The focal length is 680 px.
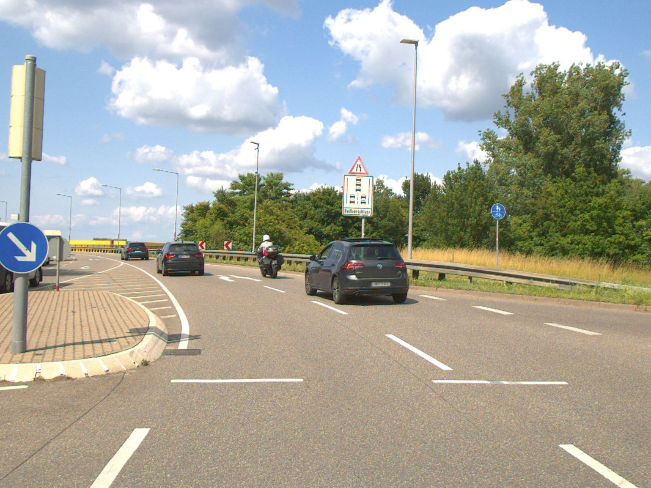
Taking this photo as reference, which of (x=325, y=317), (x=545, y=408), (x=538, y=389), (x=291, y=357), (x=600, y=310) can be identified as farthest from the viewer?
(x=600, y=310)

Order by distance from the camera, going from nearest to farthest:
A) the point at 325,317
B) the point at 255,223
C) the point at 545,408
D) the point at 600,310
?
the point at 545,408
the point at 325,317
the point at 600,310
the point at 255,223

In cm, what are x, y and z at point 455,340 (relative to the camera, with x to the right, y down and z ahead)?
(198, 140, 1048)

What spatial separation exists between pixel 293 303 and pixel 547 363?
27.1ft

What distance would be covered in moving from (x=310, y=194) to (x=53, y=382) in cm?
6598

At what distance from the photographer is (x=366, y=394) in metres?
6.89

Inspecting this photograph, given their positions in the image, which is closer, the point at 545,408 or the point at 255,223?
the point at 545,408

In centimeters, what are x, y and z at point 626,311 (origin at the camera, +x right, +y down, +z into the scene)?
(641, 137, 1459)

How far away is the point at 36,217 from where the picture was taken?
8541mm

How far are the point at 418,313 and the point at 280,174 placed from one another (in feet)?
202

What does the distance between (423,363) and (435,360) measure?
0.31 metres

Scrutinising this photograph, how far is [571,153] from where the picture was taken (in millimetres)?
77184

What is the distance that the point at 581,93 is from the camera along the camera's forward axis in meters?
76.4

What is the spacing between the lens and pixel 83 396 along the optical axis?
21.5ft

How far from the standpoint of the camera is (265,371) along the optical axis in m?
7.90

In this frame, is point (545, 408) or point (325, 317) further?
point (325, 317)

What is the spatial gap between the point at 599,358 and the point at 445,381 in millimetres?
2775

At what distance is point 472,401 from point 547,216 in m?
73.8

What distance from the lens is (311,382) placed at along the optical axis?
7.51m

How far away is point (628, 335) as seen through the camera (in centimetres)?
1098

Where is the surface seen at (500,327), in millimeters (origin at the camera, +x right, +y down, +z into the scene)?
(3059, 1395, 11967)

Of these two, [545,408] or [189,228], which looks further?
[189,228]

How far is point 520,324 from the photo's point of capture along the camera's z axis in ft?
40.5
